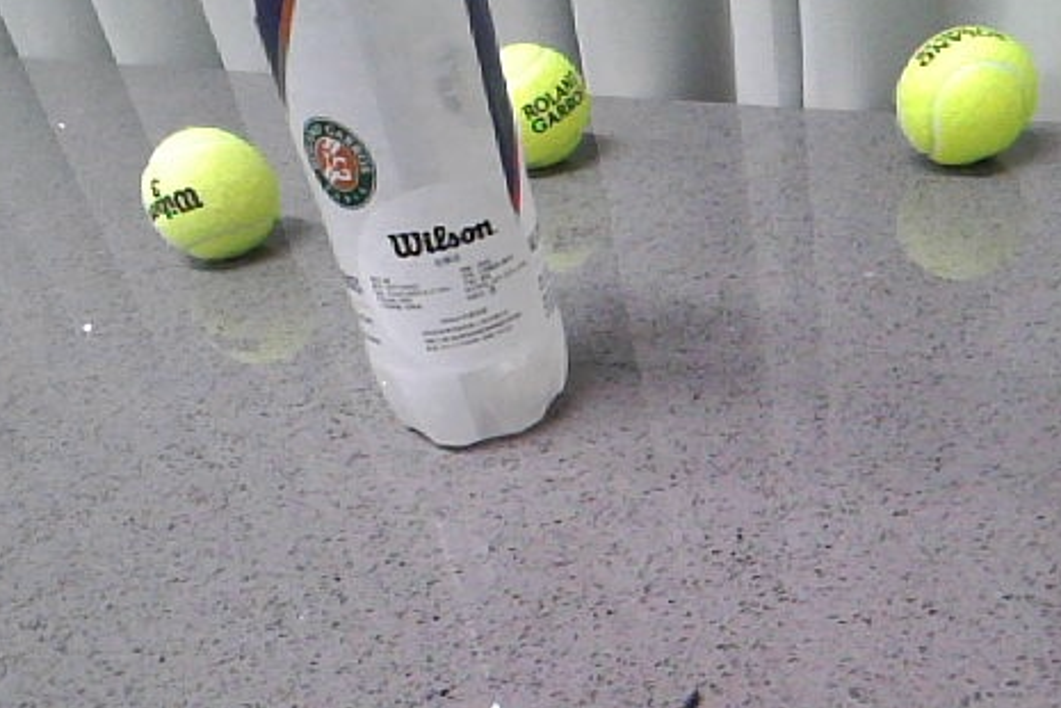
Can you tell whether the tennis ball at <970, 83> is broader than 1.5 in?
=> Yes
